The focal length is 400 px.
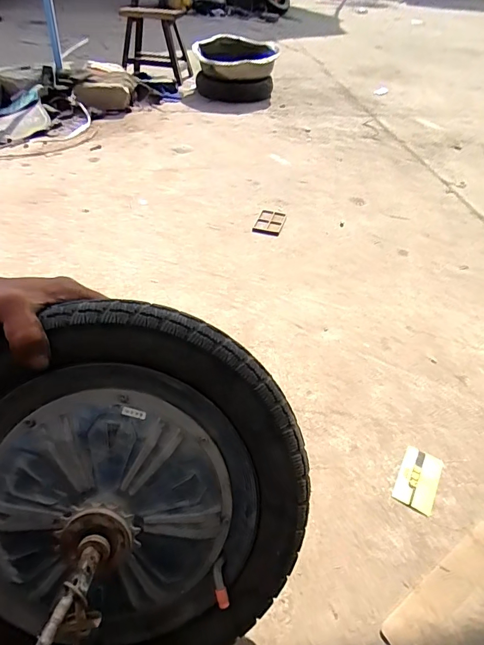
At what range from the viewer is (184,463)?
0.34 meters

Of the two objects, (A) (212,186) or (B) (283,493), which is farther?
(A) (212,186)

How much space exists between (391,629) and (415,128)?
1443 millimetres

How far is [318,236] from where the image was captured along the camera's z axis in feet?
2.99

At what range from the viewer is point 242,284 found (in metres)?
0.79

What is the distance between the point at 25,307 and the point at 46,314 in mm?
23

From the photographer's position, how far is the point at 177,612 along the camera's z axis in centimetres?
36.8

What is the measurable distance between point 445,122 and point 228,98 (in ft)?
2.59

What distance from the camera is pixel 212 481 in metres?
0.35

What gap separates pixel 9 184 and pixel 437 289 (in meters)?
1.02

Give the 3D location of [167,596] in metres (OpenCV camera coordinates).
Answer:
(-0.067, 0.246, 0.360)

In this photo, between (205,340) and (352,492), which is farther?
(352,492)

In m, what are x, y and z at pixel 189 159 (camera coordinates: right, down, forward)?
(-0.146, -0.456, 1.124)

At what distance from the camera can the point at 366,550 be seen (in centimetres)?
48.0

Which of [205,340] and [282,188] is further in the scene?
[282,188]

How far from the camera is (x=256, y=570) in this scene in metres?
0.36

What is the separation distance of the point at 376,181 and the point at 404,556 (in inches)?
35.93

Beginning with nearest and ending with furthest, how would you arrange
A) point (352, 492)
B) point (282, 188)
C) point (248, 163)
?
point (352, 492) < point (282, 188) < point (248, 163)

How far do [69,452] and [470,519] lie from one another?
19.07 inches

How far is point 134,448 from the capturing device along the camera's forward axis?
1.071 feet

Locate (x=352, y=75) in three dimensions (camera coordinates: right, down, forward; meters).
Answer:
(0.464, -1.033, 1.685)

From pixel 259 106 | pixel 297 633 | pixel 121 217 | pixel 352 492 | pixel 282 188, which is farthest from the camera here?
pixel 259 106

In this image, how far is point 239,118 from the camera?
137.2cm
